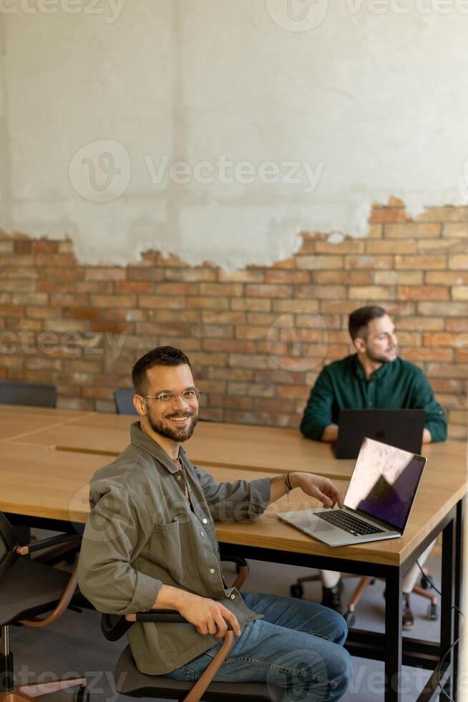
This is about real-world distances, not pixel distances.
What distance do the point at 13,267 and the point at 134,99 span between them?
1.40 m

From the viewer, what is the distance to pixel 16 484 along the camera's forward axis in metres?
2.83

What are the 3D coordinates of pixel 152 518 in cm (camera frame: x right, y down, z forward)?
(-22, 44, 208)

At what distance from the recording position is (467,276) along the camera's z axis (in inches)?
165

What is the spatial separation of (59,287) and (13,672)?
9.76ft

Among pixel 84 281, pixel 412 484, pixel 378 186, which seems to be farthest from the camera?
pixel 84 281

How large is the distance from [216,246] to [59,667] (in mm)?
2596

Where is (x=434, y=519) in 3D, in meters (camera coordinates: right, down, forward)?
(0.63, 0.53, 2.46)

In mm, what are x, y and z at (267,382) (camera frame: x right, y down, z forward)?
(204, 187, 4723)

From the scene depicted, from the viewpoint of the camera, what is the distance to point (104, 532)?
1951mm

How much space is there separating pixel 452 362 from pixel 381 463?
80.6 inches

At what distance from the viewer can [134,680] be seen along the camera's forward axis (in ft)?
6.56

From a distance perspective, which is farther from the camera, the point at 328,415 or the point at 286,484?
the point at 328,415

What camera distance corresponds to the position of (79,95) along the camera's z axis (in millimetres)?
5027

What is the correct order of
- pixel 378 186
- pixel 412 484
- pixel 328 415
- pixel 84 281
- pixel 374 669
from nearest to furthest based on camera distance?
pixel 412 484, pixel 374 669, pixel 328 415, pixel 378 186, pixel 84 281

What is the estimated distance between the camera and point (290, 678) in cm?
201

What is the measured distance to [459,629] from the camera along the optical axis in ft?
9.16

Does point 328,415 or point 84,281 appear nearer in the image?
point 328,415

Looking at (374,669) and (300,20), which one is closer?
(374,669)

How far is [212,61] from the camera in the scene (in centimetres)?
463

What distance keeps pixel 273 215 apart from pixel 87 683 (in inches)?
108

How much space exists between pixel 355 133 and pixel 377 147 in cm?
15

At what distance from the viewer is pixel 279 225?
15.0ft
